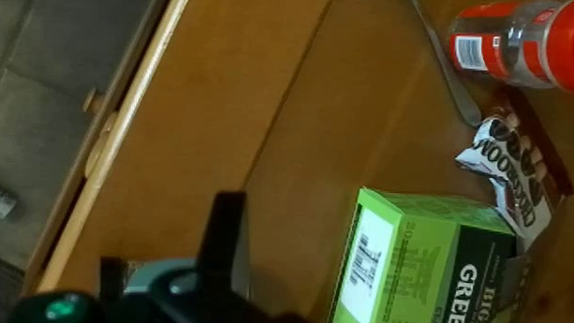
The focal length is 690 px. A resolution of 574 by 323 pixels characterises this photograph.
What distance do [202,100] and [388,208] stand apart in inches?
5.35

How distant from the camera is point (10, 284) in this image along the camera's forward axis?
1.301 m

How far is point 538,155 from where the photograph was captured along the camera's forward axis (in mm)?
498

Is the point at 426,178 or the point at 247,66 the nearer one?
the point at 247,66

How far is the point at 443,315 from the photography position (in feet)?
1.382

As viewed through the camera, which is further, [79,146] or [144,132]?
[79,146]

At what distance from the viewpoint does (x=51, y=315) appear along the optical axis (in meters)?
0.107

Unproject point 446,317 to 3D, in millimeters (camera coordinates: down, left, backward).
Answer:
(96, -97, -422)

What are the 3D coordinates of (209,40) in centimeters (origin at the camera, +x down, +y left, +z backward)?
(-7.6, 4.9, -43.1)

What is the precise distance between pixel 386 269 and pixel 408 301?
24 millimetres

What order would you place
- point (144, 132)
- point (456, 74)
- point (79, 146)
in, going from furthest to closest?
1. point (79, 146)
2. point (456, 74)
3. point (144, 132)

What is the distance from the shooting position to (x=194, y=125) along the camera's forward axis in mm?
438

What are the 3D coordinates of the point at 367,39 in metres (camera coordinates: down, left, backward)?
(-0.082, -0.054, -0.459)

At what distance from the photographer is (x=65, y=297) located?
0.111m

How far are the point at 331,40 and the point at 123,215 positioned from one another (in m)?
0.175

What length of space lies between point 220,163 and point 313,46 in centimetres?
9.8

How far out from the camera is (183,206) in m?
0.446

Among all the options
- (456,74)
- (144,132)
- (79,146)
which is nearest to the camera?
(144,132)

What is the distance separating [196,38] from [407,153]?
0.168 metres

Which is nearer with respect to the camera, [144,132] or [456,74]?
[144,132]

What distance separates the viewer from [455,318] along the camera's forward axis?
42.4cm

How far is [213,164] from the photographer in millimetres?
447

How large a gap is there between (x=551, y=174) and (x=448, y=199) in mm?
90
